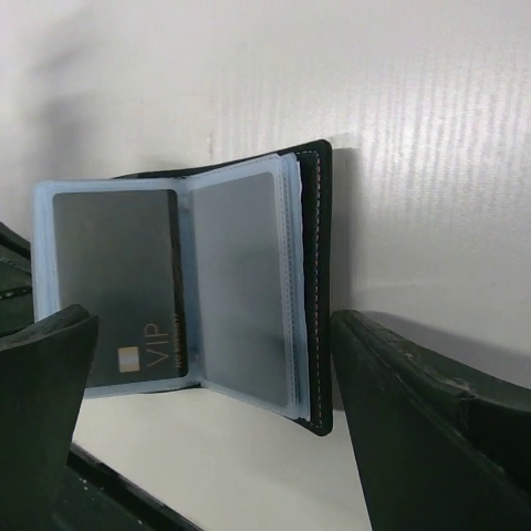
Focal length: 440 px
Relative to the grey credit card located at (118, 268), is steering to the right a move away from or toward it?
away from

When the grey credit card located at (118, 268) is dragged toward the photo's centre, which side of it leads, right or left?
right

